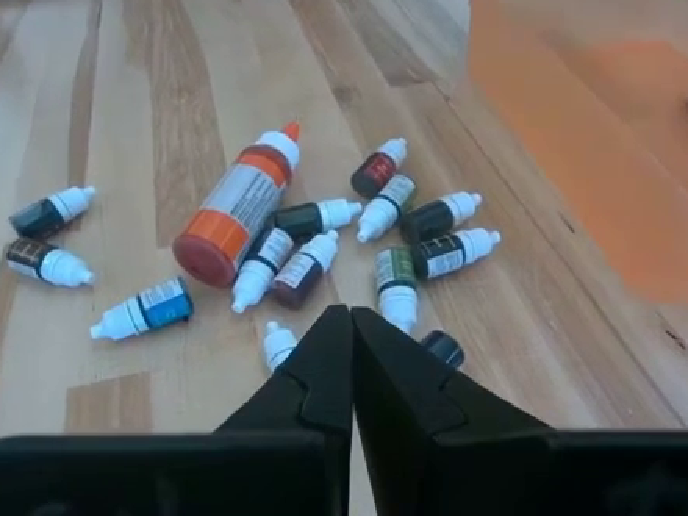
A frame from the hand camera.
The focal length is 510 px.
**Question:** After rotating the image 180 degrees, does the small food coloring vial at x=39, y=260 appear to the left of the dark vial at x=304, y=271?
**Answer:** no

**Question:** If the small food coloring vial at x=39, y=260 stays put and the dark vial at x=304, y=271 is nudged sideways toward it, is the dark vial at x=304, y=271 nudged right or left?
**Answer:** left

